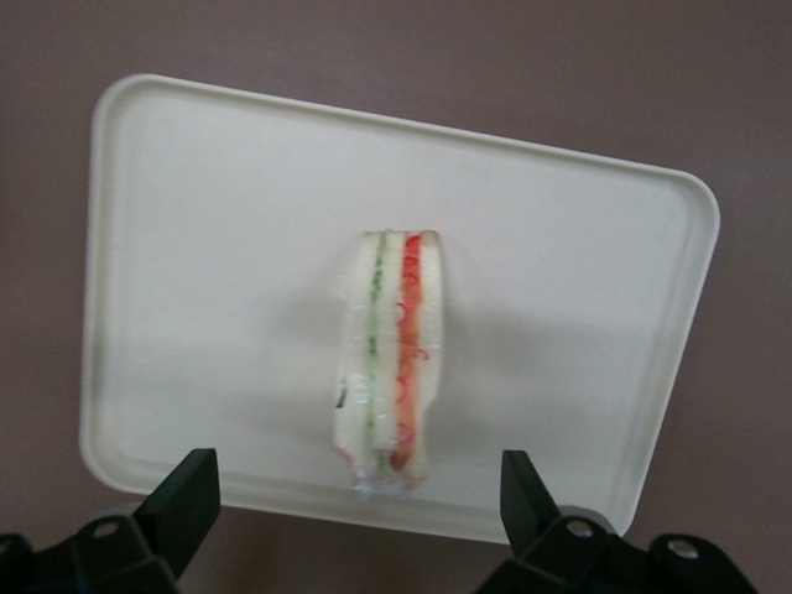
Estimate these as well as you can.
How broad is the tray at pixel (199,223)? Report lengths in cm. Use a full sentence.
The real width of the tray at pixel (199,223) is roughly 27.3 cm.
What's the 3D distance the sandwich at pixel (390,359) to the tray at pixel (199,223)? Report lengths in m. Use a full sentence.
Going straight from the sandwich at pixel (390,359) to the tray at pixel (199,223) covers 0.150 m.
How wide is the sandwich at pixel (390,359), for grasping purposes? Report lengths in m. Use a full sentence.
The sandwich at pixel (390,359) is approximately 0.056 m in width.
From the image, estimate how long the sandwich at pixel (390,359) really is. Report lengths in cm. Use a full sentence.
Measured along its longest side, the sandwich at pixel (390,359) is about 15.1 cm.
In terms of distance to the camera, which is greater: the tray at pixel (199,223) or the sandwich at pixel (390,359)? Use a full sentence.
Of the two, the tray at pixel (199,223) and the sandwich at pixel (390,359), the farther is the tray.
